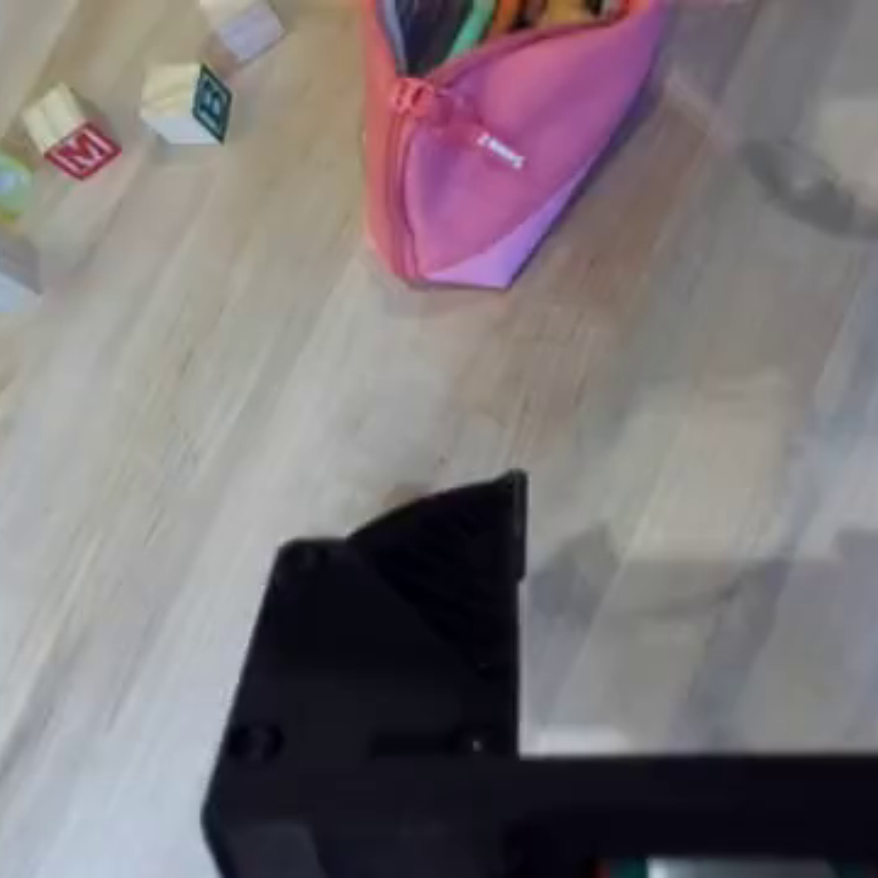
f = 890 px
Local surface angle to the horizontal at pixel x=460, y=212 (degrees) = 62 deg
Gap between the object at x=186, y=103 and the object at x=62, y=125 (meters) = 0.029 m
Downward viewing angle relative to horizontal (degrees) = 69 deg
